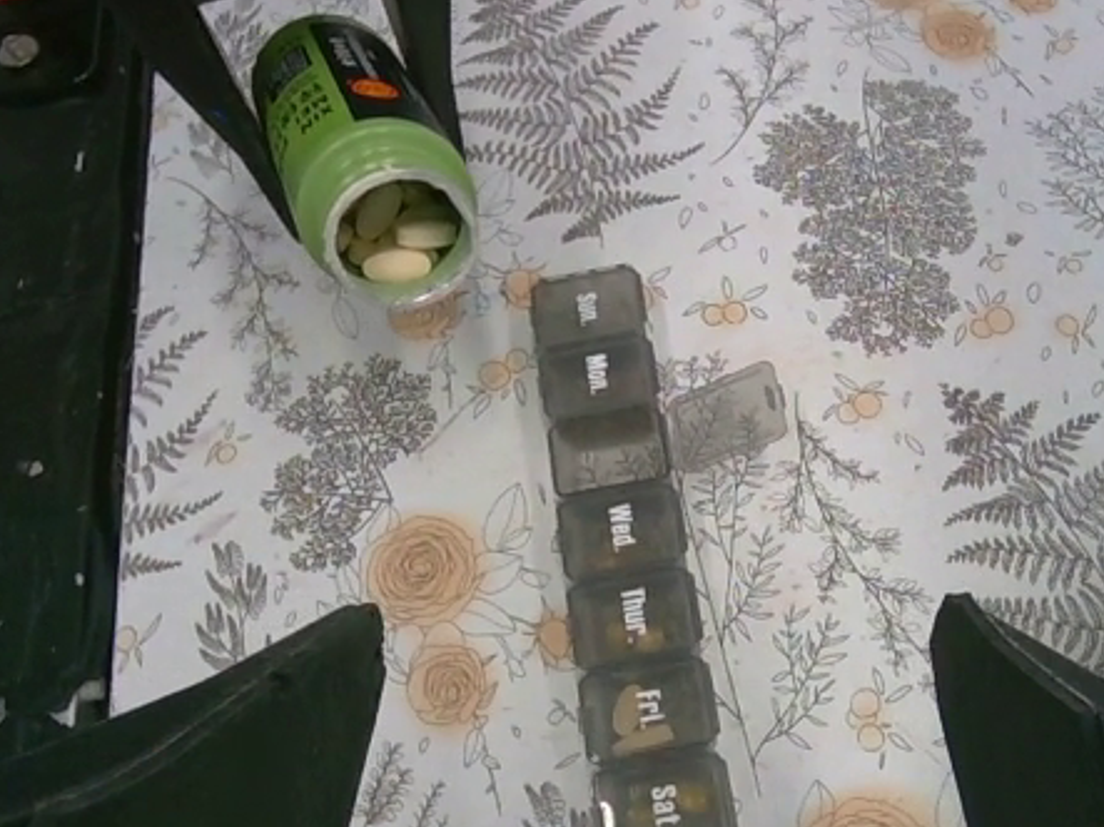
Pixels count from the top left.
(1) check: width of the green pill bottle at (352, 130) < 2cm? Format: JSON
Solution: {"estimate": false}
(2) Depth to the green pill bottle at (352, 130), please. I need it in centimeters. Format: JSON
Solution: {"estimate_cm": 25.1}
